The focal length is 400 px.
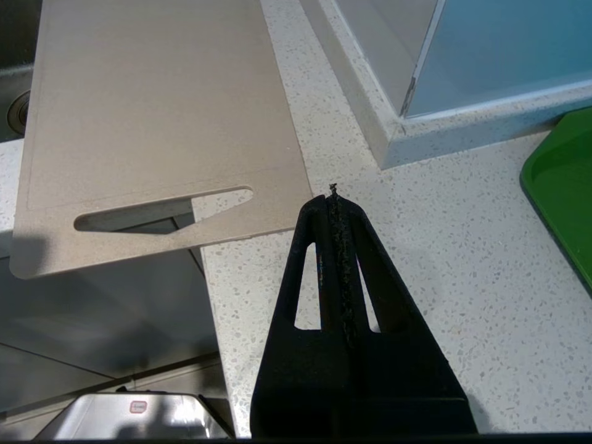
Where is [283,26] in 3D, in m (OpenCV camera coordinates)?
(-0.014, -0.226, 0.461)

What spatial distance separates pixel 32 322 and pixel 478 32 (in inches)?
25.09

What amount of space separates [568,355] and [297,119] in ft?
0.990

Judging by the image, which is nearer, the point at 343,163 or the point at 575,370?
the point at 575,370

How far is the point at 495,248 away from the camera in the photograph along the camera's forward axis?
33.6 cm

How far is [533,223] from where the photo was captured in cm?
34.8

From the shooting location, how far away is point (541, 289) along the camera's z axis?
0.319m

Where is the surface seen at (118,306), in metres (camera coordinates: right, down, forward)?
(-0.266, 0.127, 0.591)

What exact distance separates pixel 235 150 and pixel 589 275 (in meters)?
0.316

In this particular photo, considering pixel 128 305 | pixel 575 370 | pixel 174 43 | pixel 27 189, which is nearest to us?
pixel 575 370

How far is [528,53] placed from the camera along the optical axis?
1.015 ft

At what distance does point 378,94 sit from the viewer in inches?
13.72

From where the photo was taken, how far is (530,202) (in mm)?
359

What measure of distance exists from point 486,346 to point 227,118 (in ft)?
0.990

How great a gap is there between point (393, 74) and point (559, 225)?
0.193m

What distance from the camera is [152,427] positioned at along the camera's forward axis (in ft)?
2.683

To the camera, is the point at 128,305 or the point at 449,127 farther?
the point at 128,305

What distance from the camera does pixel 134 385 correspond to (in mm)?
1098

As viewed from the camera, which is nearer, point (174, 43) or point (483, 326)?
point (483, 326)

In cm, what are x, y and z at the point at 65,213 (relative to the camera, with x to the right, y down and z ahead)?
(-20.1, -0.7, 34.3)

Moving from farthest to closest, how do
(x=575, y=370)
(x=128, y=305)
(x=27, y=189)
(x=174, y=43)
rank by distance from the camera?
(x=128, y=305), (x=174, y=43), (x=27, y=189), (x=575, y=370)

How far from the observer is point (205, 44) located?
442 mm

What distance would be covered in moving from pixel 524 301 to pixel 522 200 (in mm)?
98
